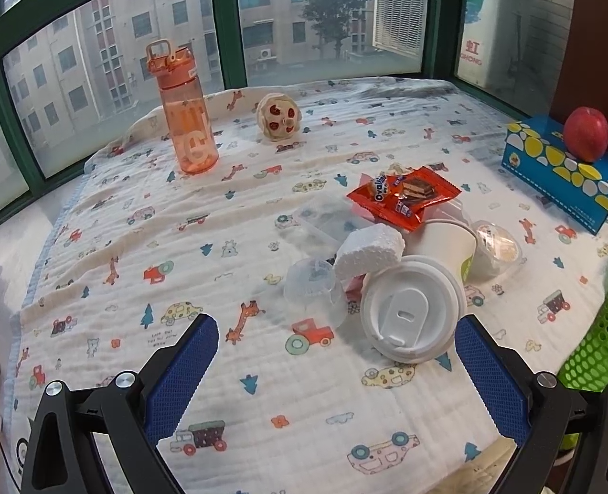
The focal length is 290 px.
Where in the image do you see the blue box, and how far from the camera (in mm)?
(569, 169), 290 mm

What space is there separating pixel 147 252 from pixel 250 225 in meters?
0.15

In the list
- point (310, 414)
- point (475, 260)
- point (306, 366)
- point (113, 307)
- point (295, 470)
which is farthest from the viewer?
point (113, 307)

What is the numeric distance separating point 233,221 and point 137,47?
20.54 inches

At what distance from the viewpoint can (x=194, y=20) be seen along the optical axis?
1.593ft

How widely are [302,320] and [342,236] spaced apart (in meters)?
0.12

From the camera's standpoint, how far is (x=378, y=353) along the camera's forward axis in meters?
0.25

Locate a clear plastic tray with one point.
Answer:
(323,224)

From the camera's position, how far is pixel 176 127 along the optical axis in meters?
0.42

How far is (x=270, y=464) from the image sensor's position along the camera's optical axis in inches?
7.42

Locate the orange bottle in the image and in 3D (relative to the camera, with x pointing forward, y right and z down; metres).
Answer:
[185,112], at (0.406, -0.194, -0.208)

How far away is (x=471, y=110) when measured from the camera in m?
0.60

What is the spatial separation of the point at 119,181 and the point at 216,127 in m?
0.25

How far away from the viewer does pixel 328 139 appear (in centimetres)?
51.9

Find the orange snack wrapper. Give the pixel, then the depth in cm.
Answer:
(404, 196), 29.8 cm

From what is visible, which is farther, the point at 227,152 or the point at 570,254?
the point at 227,152

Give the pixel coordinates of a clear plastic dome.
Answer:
[314,286]

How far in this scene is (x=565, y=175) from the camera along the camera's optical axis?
299 millimetres

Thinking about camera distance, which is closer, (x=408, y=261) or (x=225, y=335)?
(x=408, y=261)

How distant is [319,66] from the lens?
26.76 inches

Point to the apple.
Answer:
[587, 134]

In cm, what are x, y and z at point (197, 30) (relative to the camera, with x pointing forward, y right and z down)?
(50.6, -26.0, -48.2)

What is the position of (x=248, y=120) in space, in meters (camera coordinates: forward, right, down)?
(0.616, -0.131, -0.283)
